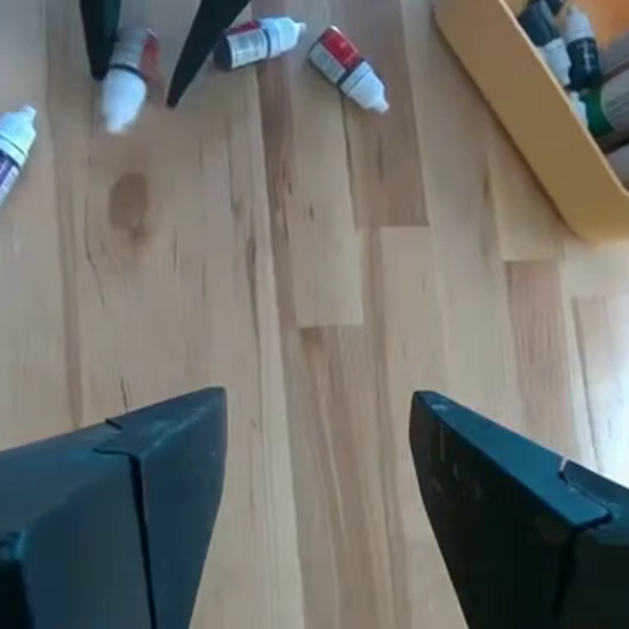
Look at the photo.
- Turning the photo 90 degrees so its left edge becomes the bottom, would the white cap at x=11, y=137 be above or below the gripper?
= below
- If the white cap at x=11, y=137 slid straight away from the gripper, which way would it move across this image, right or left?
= left
